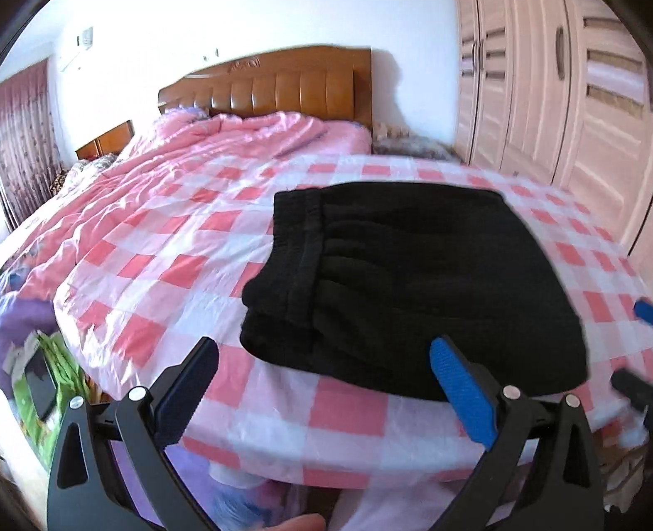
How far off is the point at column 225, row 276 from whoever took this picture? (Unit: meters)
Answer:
0.274 m
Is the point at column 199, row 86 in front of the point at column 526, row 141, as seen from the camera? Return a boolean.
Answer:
False
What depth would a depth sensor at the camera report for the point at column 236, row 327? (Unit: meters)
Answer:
0.222 m
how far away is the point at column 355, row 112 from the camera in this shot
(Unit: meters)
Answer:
1.438 m
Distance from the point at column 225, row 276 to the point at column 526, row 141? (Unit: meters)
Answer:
1.052 m
